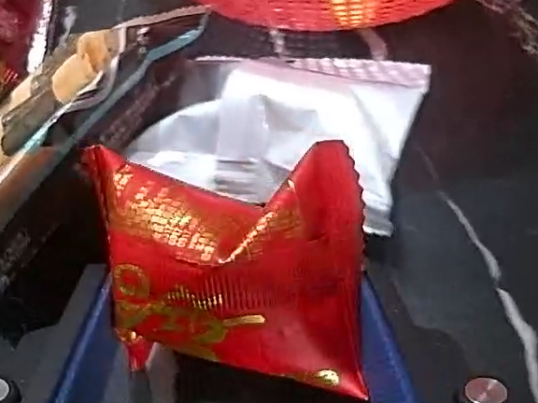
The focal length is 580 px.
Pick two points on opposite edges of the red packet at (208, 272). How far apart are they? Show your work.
True span ≈ 4.7 cm
Opposite edges: (111, 275), (360, 269)
Apparent span = √((360 - 111)² + (275 - 269)²) = 249 px
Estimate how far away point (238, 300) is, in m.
0.098
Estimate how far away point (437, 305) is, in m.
0.124
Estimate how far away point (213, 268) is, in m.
0.098
